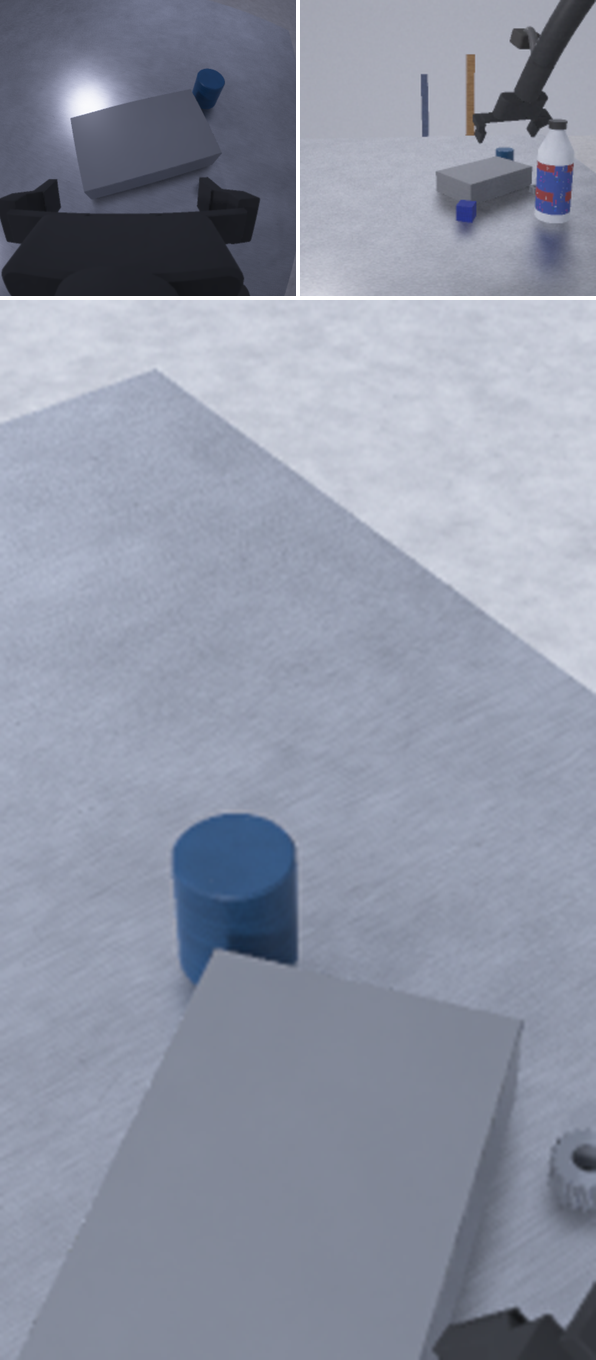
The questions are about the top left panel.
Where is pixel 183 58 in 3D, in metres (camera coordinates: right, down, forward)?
(0.071, -0.177, 0.403)

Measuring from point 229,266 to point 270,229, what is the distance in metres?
0.27

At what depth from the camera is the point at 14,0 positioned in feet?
1.79

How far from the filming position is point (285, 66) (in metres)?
0.42

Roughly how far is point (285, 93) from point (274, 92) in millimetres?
30

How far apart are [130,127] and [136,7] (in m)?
0.39

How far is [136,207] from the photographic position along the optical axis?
28.2 cm

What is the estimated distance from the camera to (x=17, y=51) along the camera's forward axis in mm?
414

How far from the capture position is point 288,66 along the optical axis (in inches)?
16.61

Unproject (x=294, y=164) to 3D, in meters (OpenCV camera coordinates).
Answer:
(0.251, 0.025, 0.317)

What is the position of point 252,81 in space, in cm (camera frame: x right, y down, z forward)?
(20.9, -13.4, 38.9)

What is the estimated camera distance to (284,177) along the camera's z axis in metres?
0.31

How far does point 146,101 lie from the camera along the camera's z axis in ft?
0.98

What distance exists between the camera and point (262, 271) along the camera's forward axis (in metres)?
0.25

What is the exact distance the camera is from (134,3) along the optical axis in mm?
496
